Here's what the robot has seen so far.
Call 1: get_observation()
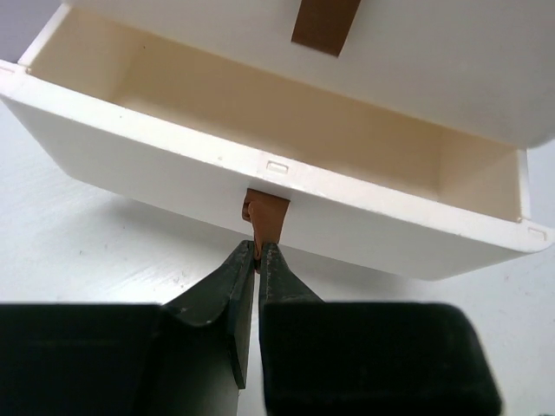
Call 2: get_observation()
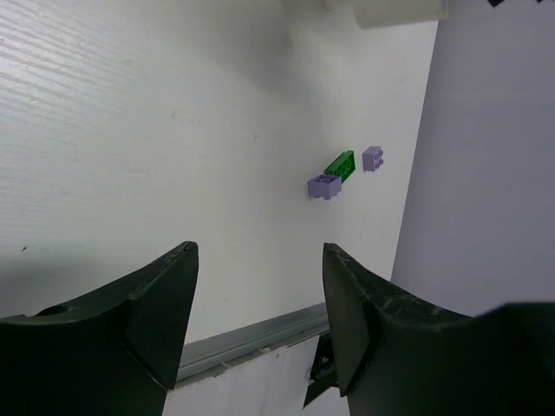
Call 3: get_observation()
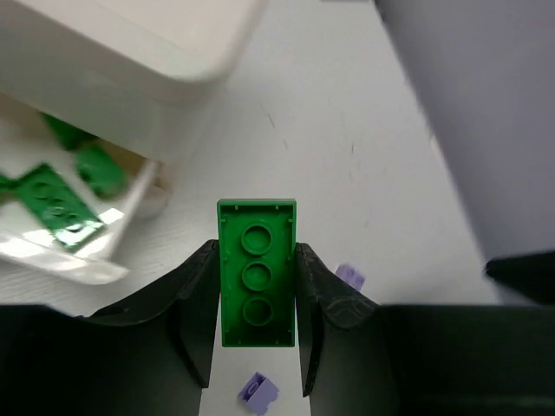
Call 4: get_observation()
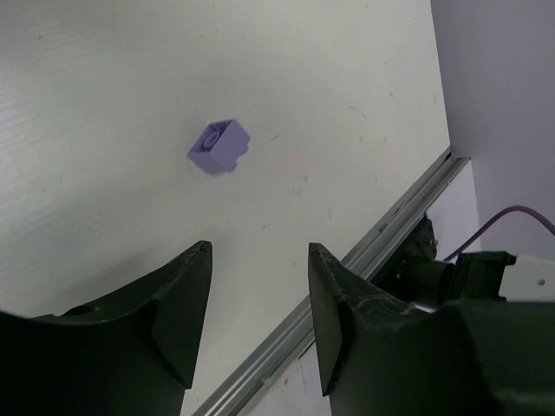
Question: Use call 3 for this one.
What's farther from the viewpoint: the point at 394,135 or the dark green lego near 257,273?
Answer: The point at 394,135

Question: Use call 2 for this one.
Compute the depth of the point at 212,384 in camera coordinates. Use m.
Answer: 0.351 metres

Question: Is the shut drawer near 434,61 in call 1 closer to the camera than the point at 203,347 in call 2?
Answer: Yes

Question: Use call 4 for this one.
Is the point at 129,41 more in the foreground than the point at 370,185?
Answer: Yes

